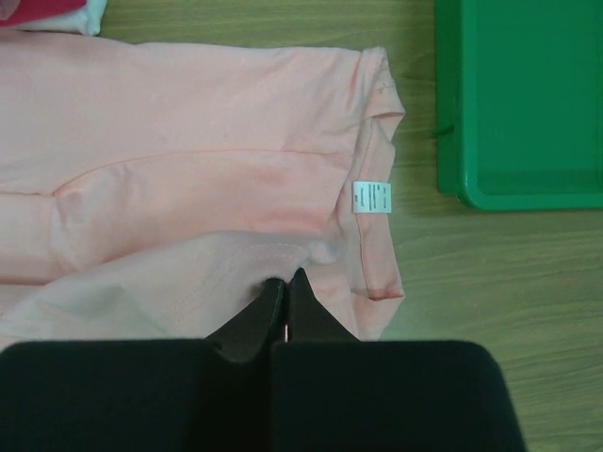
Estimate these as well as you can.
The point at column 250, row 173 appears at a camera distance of 28.7 centimetres.
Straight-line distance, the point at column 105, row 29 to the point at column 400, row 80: 23.0 centimetres.
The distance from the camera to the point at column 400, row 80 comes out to 30.7 centimetres.
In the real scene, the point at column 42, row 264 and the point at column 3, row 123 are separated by 10.2 centimetres, point to point.
